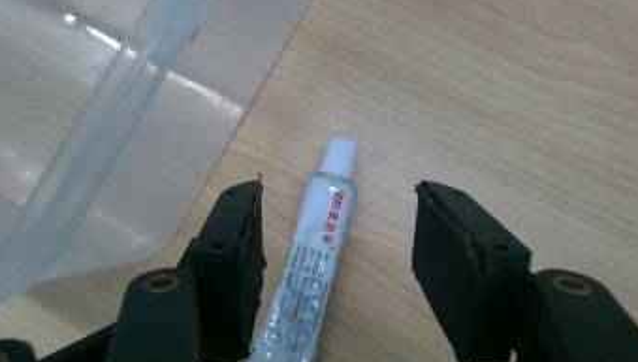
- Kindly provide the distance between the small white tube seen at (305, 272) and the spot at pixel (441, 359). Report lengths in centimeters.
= 7.0
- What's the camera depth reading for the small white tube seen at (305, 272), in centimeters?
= 16.6
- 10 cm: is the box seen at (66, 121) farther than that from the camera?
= Yes.
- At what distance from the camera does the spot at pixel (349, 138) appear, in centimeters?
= 18.9
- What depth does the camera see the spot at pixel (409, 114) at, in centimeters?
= 19.0
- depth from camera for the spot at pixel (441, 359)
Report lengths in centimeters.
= 17.5
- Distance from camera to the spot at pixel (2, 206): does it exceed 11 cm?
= Yes.
